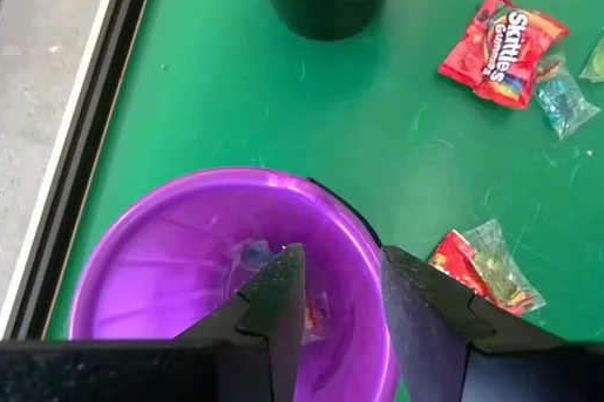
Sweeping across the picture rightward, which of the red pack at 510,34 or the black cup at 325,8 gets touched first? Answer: the black cup
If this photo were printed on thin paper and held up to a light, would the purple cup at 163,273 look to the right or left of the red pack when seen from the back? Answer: right
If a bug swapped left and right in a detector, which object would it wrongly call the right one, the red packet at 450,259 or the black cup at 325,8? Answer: the black cup
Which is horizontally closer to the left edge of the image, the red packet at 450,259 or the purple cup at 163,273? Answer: the purple cup
